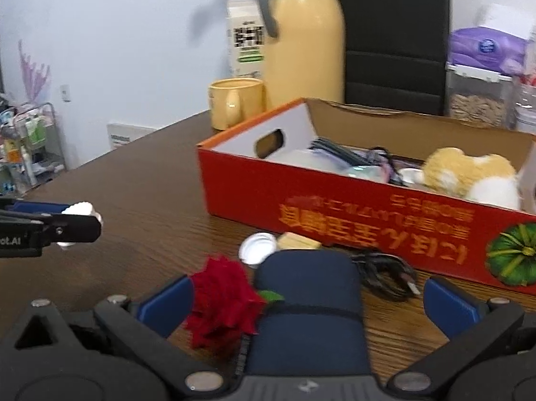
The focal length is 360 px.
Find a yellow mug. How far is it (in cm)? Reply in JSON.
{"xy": [233, 101], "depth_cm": 53.1}
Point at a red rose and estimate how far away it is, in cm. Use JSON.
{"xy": [223, 303], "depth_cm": 18.6}
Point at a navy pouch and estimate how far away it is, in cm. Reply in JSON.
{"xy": [309, 312], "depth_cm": 19.4}
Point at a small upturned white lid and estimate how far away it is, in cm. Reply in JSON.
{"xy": [257, 248], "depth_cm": 27.4}
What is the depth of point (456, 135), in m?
0.42
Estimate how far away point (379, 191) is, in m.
0.25
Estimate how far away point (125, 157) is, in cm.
49.7
